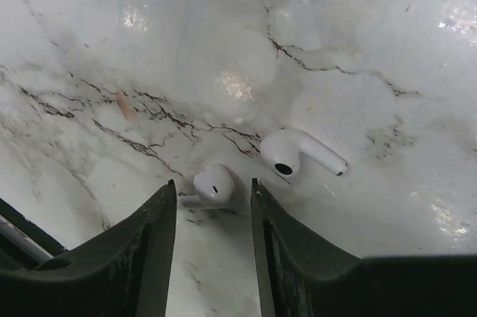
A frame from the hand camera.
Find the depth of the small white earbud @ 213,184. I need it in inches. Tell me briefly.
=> Its depth is about 5.9in.
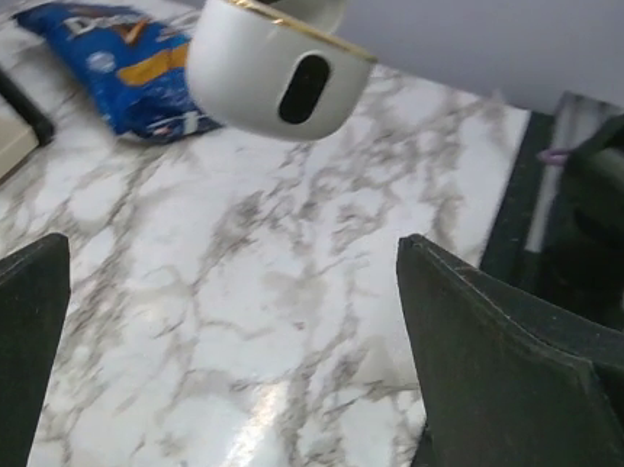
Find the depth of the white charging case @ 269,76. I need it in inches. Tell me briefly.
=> Its depth is about 5.3in.
